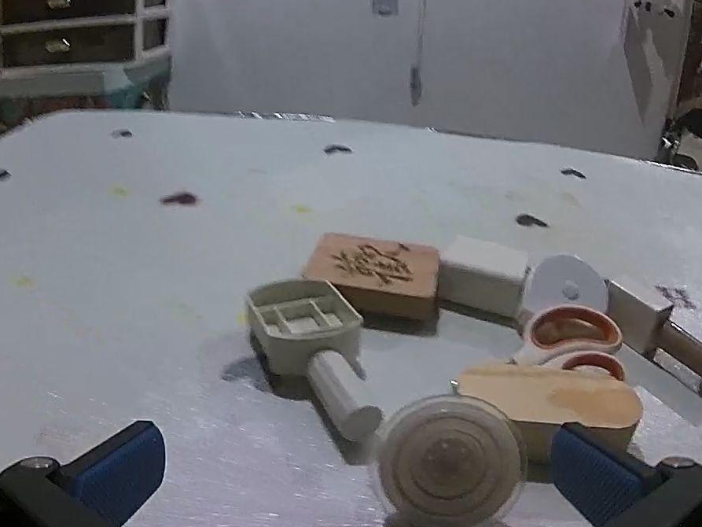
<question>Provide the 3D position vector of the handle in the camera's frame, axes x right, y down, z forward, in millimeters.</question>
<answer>-6, 45, 245</answer>
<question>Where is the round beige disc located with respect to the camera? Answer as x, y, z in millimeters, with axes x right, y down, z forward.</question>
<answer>31, 60, 198</answer>
